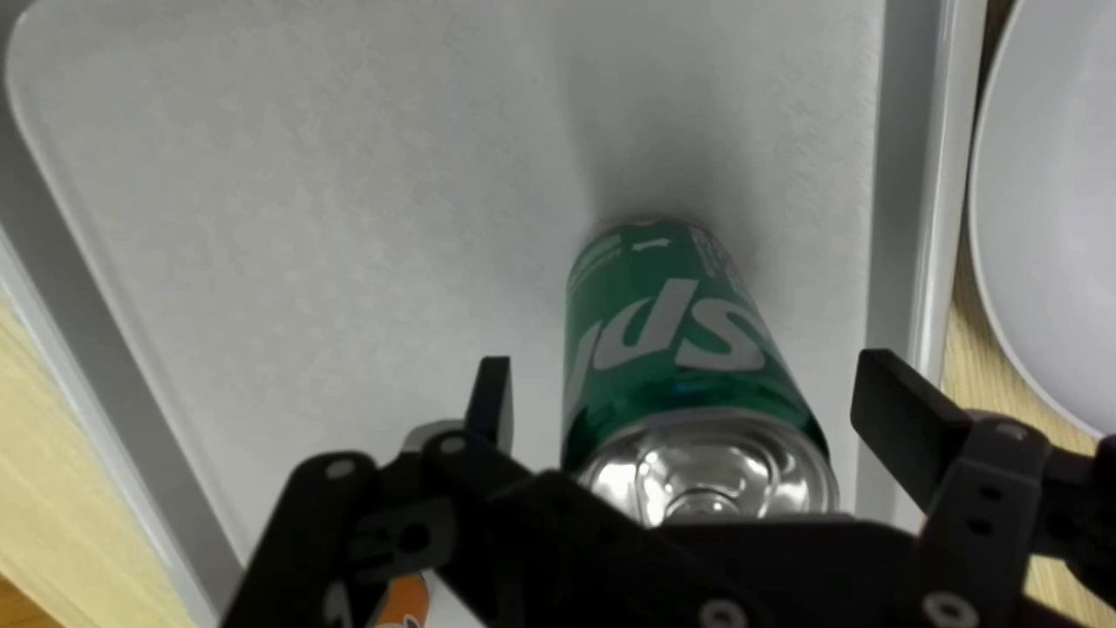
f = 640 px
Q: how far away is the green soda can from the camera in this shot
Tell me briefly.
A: 11.9 centimeters or so.
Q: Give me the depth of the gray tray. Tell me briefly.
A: About 21.5 centimeters.
